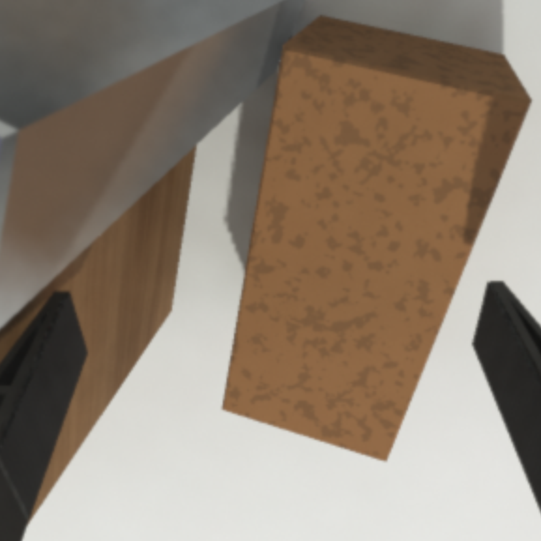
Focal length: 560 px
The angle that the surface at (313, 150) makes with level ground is 0°.
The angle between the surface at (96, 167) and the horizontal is 90°.
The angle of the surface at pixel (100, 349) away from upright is 0°.
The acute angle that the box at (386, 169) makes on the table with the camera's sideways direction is 81°.
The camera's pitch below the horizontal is 55°.
